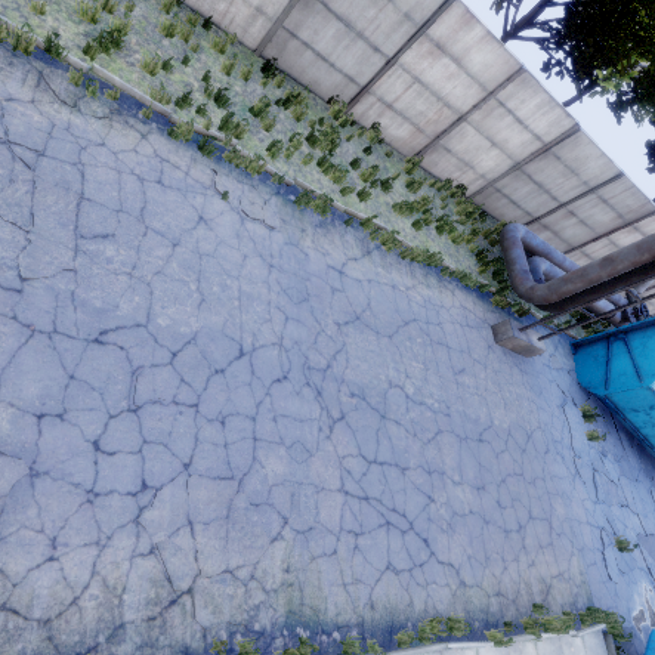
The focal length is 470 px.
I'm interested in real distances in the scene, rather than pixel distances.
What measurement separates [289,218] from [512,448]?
802cm

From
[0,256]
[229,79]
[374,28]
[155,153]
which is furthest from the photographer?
[374,28]

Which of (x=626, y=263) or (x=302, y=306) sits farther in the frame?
(x=626, y=263)

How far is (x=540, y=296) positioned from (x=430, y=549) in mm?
7863

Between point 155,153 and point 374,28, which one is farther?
point 374,28

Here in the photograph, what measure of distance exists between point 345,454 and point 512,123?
36.8 feet

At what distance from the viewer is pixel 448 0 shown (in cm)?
1122

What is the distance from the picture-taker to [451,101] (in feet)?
44.5

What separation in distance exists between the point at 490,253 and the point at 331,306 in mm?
8710

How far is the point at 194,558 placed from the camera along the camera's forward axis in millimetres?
5999

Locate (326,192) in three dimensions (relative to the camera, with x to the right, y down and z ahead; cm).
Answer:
(-9, -321, 1147)

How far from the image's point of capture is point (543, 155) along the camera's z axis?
15.5m

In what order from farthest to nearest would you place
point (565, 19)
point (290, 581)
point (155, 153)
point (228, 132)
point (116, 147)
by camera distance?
point (565, 19)
point (228, 132)
point (155, 153)
point (116, 147)
point (290, 581)

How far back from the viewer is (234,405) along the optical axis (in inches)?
289

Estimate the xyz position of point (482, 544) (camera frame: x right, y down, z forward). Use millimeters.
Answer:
(3162, 4524, 10118)

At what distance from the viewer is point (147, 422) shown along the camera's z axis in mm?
6283

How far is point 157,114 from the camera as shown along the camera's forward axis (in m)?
8.75

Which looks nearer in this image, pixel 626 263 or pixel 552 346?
pixel 626 263

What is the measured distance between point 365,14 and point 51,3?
22.3 ft

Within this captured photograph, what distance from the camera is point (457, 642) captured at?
8.38m

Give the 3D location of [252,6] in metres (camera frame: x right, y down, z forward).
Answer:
(-1.77, -7.31, 10.83)

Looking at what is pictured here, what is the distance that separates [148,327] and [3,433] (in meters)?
2.41

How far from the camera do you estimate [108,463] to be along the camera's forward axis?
5.73m
